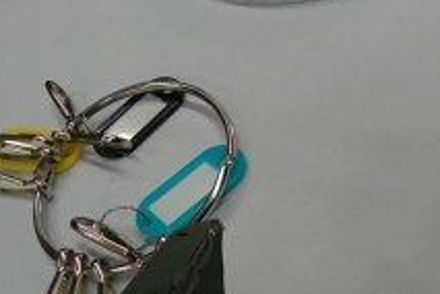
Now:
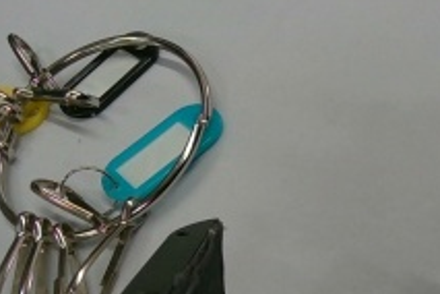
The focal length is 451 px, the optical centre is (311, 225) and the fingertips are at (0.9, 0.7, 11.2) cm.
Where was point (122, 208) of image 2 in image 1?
[156, 244]
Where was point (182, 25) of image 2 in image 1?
[206, 71]
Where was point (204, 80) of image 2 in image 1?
[228, 122]
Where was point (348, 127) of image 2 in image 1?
[364, 163]
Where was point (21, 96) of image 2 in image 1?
[59, 139]
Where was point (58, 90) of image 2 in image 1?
[93, 133]
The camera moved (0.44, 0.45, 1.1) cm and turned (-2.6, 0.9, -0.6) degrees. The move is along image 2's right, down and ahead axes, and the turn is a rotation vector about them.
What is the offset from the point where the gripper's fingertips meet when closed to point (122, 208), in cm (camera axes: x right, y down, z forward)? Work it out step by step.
In image 1: (156, 244)
Lens distortion: small
With the camera's turn undone = (156, 244) rotated by (2.6, -0.9, 0.6) degrees = (148, 222)
Disparity in x = 148 − 122 = 26 px
Pixels from centre = 148 − 311 = -163 px
Depth = (focal length × move right − pixels from centre × move ahead) ÷ disparity = (451 × 0.44 − (-163) × 1.1) ÷ 26 = (198.44 − (-179.3)) ÷ 26 = 377.74 ÷ 26 = 14.5 cm
Right of the camera = (x − centre x) × depth ÷ focal length = (122 − 311) × 14.5 ÷ 451 = -6.1 cm
Down from the camera = (y − centre y) × depth ÷ focal length = (208 − 225) × 14.5 ÷ 451 = -0.5 cm
Offset = (right, down, depth) − fingertips = (-6.1, -0.5, 14.5) − (0.9, 0.7, 11.2) = (-7.0, -1.2, 3.3) cm
Would the fingertips close on that exact spot? no
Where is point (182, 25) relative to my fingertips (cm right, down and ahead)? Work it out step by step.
In image 1: (206, 71)
Lens distortion: small
With the camera's turn undone = (206, 71) rotated by (2.6, -0.9, 0.6) degrees = (198, 46)
Disparity in y = 46 − 25 = 21 px
Pixels from centre = 46 − 225 = -179 px
Depth = (focal length × move down − pixels from centre × move ahead) ÷ disparity = (451 × 0.45 − (-179) × 1.1) ÷ 21 = (202.95 − (-196.9)) ÷ 21 = 399.85 ÷ 21 = 19.0 cm
Right of the camera = (x − centre x) × depth ÷ focal length = (182 − 311) × 19.0 ÷ 451 = -5.4 cm
Down from the camera = (y − centre y) × depth ÷ focal length = (25 − 225) × 19.0 ÷ 451 = -8.4 cm
Offset = (right, down, depth) − fingertips = (-5.4, -8.4, 19.0) − (0.9, 0.7, 11.2) = (-6.3, -9.1, 7.8) cm
Would the fingertips close on that exact spot? no
